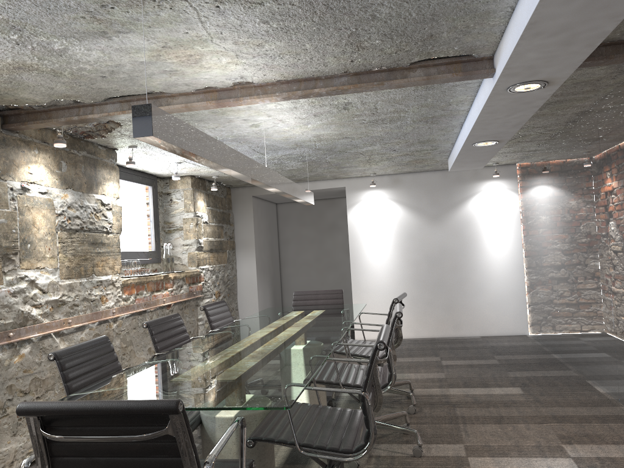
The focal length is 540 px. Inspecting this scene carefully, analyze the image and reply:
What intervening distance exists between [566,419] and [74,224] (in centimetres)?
362

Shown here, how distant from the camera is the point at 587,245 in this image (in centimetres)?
429

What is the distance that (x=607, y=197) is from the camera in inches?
149

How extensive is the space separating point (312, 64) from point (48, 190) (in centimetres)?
207

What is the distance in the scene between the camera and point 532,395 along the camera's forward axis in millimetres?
4131

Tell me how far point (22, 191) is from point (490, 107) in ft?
9.66

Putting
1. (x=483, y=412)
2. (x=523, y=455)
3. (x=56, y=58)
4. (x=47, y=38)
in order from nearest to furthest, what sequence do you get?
(x=47, y=38), (x=56, y=58), (x=523, y=455), (x=483, y=412)

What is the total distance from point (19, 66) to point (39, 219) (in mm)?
1282

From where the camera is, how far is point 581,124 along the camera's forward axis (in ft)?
13.9

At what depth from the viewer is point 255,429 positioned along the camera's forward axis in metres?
2.28

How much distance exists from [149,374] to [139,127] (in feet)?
3.65

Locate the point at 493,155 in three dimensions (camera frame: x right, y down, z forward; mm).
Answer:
(1728, -750, 5134)

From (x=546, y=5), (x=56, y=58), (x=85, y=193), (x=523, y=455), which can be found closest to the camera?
(x=546, y=5)

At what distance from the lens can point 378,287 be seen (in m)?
7.08

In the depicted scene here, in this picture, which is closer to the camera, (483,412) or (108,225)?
(483,412)

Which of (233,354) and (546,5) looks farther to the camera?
(233,354)

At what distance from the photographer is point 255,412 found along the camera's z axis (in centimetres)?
245

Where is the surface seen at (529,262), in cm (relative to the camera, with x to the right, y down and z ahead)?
(259, 34, 642)

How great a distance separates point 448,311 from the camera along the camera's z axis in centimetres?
692

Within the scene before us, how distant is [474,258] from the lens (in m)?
6.88

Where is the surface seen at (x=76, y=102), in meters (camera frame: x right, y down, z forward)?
(-1.39, -0.78, 3.19)

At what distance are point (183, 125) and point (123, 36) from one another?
526 millimetres

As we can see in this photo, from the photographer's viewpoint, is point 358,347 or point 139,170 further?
point 139,170
